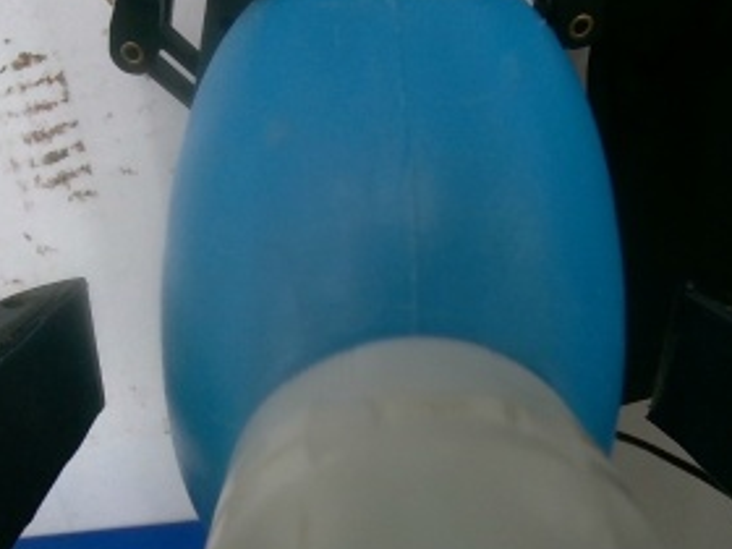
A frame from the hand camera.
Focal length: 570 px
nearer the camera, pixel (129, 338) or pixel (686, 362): pixel (686, 362)
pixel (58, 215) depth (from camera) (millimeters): 273
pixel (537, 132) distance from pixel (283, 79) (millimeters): 38
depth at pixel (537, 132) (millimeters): 85
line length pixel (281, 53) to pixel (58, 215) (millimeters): 235
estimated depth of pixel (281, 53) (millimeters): 86
